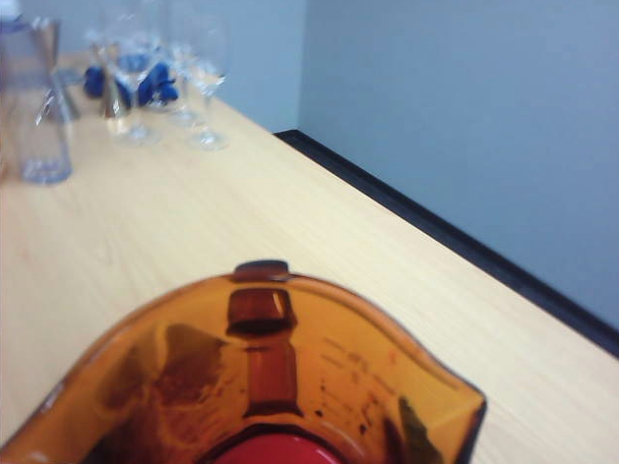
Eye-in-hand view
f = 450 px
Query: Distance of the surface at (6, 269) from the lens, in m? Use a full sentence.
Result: Along the camera's viewing axis, the surface at (6, 269) is 0.486 meters out.
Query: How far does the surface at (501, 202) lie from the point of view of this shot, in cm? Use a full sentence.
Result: The distance between the lens and the surface at (501, 202) is 162.6 centimeters.
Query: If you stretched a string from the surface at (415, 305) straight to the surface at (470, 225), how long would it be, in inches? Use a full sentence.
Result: The distance of the surface at (415, 305) from the surface at (470, 225) is about 53.8 inches.
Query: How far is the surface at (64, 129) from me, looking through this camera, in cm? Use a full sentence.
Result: The camera is separated from the surface at (64, 129) by 64.6 centimeters.
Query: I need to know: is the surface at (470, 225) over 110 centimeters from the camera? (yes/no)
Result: yes
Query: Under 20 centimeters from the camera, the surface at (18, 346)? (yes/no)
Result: no
